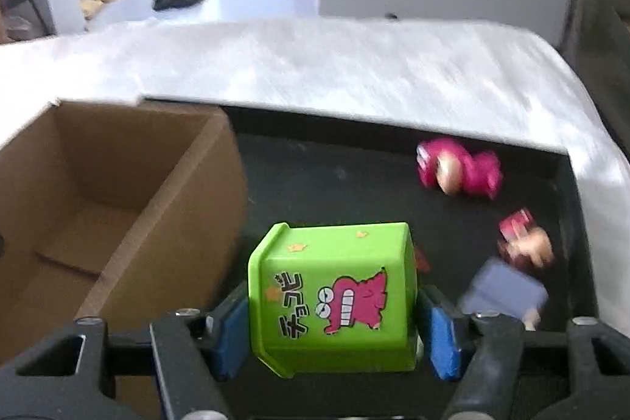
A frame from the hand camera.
**Question:** With the gripper opened to 1.2 in, will the green cartoon box at x=331, y=294 fit between the fingers?
(a) Yes (b) No
**Answer:** (b) No

**Question:** What's the distance from my viewpoint to the green cartoon box at x=331, y=294?
(a) 4.4 in (b) 9.6 in
**Answer:** (a) 4.4 in

**Question:** Compute the depth of the cardboard box at x=118, y=209 in camera coordinates.
(a) 12.0 in (b) 17.5 in
**Answer:** (a) 12.0 in

